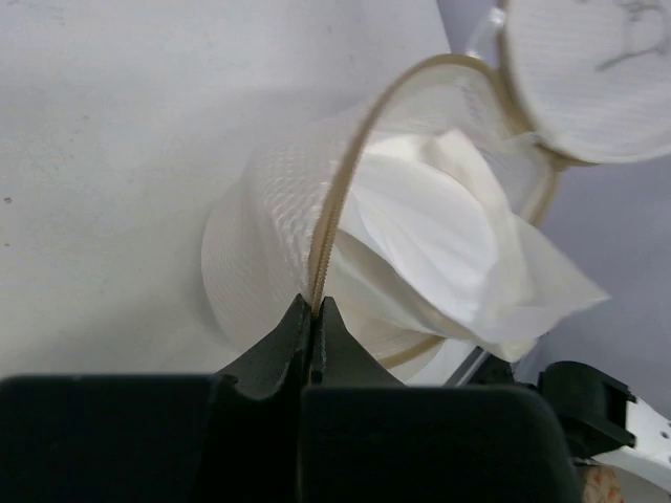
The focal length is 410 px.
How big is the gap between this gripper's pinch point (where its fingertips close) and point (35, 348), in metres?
0.157

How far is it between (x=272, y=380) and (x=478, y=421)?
0.050 meters

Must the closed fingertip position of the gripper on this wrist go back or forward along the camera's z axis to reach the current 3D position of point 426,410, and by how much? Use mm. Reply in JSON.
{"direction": "back", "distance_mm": 118}

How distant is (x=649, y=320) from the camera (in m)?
0.608

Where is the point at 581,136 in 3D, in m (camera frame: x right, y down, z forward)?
(0.135, -0.064, 0.221)

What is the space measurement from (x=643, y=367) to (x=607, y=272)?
0.526 ft

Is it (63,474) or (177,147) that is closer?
(63,474)

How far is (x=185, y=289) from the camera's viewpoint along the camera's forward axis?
0.264m

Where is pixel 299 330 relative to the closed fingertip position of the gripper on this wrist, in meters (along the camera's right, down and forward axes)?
(-0.003, 0.002, -0.043)

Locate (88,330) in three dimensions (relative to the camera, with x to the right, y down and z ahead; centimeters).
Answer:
(-13.4, 4.2, 22.1)

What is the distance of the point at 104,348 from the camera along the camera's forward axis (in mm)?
226

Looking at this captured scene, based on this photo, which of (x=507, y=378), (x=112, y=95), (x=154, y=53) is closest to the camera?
(x=112, y=95)

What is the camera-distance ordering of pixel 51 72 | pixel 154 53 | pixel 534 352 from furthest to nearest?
pixel 534 352 > pixel 154 53 > pixel 51 72

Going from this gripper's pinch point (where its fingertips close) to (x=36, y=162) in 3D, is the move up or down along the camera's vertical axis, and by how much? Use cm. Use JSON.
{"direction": "up", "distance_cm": 6.6}

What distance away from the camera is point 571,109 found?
0.717 feet

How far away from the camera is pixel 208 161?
291 millimetres

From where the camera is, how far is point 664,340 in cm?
60.4

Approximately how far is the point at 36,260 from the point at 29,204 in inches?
1.16

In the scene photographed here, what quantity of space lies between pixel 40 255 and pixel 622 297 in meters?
0.727

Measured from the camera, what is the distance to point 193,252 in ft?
0.894

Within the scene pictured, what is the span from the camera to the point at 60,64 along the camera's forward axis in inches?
9.15

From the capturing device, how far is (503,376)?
0.539m

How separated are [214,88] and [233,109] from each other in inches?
0.77

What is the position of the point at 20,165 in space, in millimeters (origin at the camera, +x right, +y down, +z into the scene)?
(-163, -46, 211)

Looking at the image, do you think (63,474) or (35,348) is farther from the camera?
(35,348)

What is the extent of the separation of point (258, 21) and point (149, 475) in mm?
388

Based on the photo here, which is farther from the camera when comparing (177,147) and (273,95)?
(273,95)
